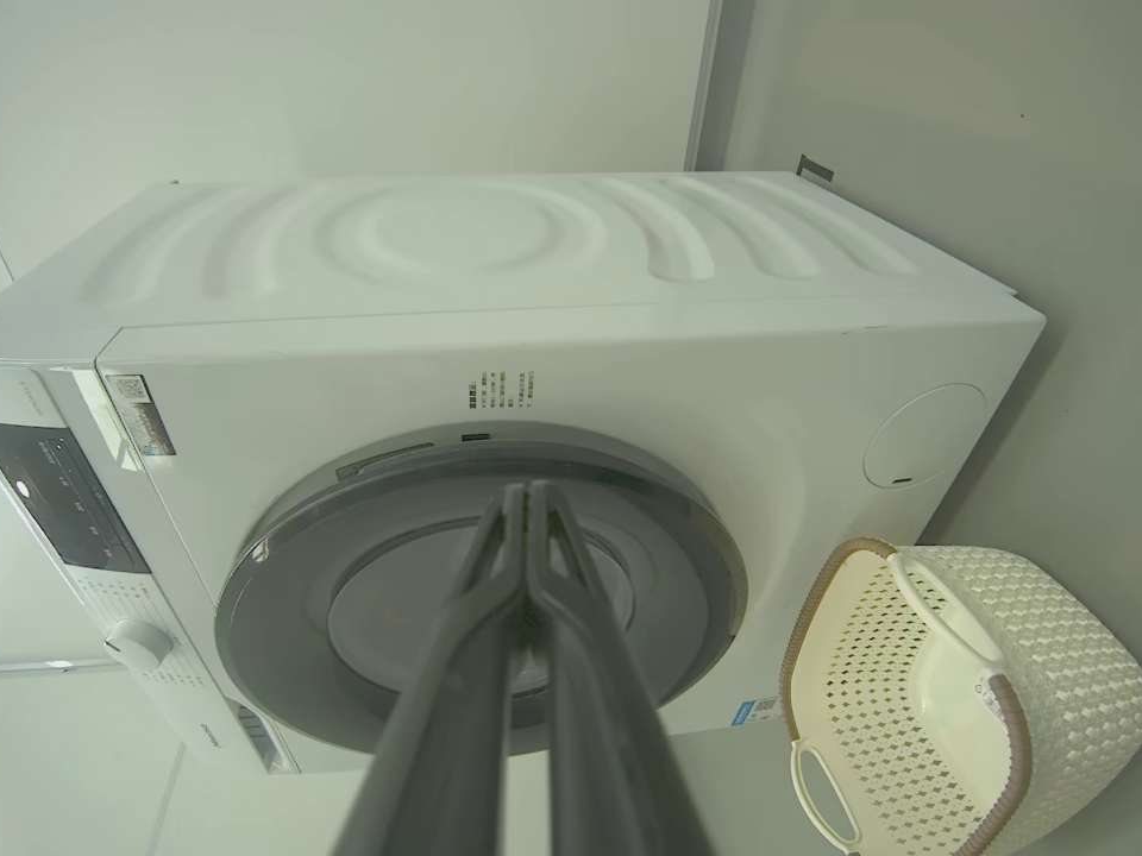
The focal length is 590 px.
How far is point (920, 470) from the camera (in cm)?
48.9
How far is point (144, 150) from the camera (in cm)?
81.4
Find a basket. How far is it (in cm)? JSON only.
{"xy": [1035, 729], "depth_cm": 33.3}
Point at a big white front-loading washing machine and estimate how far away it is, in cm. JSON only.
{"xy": [257, 390], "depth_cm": 38.1}
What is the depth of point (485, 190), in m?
0.557
